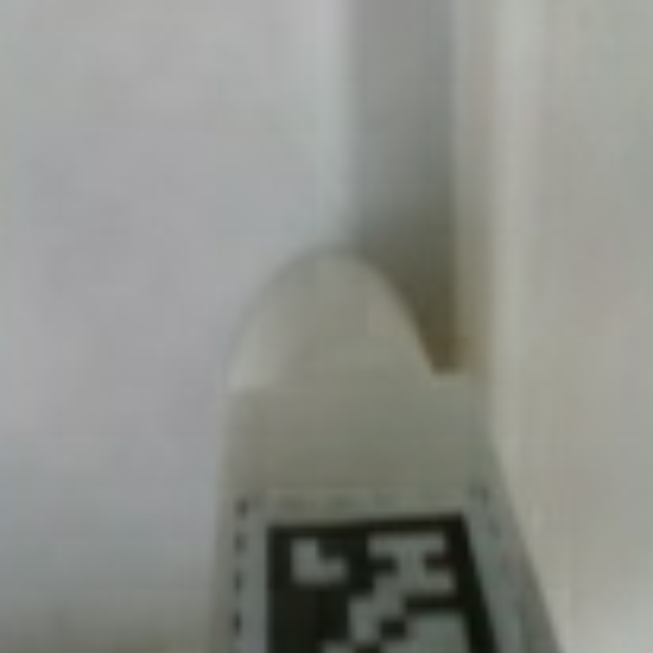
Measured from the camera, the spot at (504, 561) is 3 inches away.
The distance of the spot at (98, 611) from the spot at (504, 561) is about 4 inches.
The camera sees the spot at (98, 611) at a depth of 6 inches.
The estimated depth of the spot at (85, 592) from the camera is 6 inches.
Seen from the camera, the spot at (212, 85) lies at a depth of 6 inches.
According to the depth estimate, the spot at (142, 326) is 6 inches from the camera.
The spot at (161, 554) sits 6 inches from the camera.
